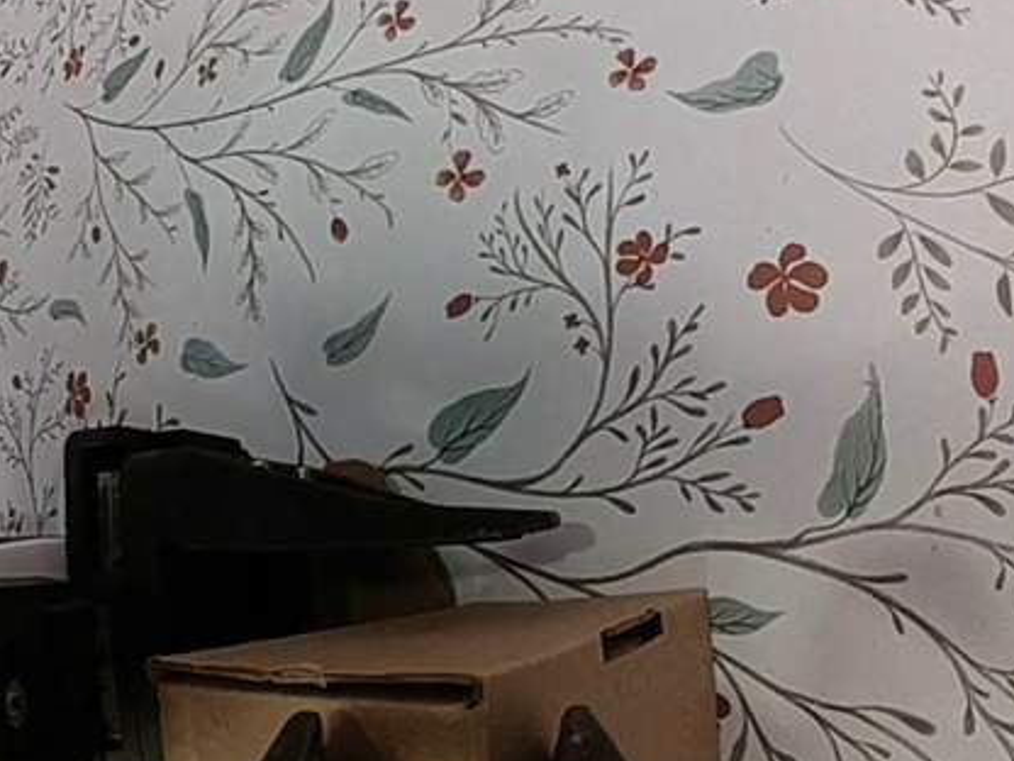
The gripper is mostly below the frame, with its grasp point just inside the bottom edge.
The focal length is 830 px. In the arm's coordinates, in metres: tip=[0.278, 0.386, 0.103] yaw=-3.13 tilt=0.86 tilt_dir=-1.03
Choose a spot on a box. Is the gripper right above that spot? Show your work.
Box: at (442, 706)
Going straight down, the gripper lands at: (437, 746)
Offset right in the image ≈ 0.006 m
Offset up in the image ≈ 0.007 m
Image right, in the arm's axes = (cos(yaw), sin(yaw)) = (cos(-3.13), sin(-3.13)) = (-1.000, -0.012)
Image up, in the arm's axes = (-sin(yaw), cos(yaw)) = (0.012, -1.000)
Move = offset right × image right + offset up × image up = 0.006 × (-1.000, -0.012) + 0.007 × (0.012, -1.000) = (-0.006, -0.007) m
Target = tip + move = (0.278, 0.386) + (-0.006, -0.007) = (0.272, 0.379) m
Length of the move = √((-0.006)² + (-0.007)²) = 0.009 m
Lined up (within 0.02 m)? 0.009 < 0.02, so yes
